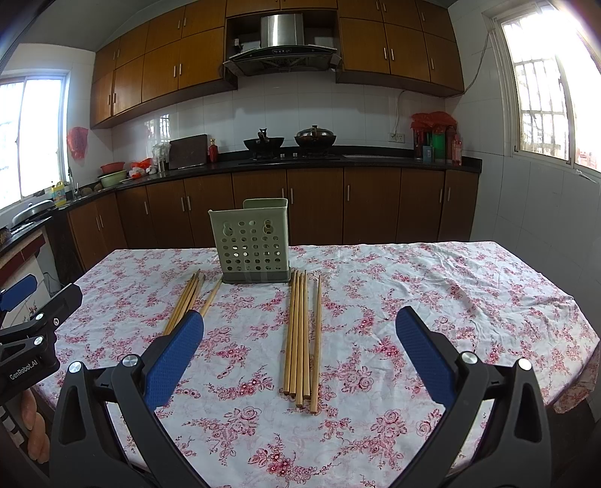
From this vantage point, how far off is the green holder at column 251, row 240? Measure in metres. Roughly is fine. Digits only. 0.4
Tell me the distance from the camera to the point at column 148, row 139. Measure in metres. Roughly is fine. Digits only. 1.9
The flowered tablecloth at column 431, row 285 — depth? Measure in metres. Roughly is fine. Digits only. 0.4
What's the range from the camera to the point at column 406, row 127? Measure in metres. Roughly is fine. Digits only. 1.8
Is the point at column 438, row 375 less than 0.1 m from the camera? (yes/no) Yes.
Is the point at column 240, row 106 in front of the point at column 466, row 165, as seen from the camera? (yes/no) No.
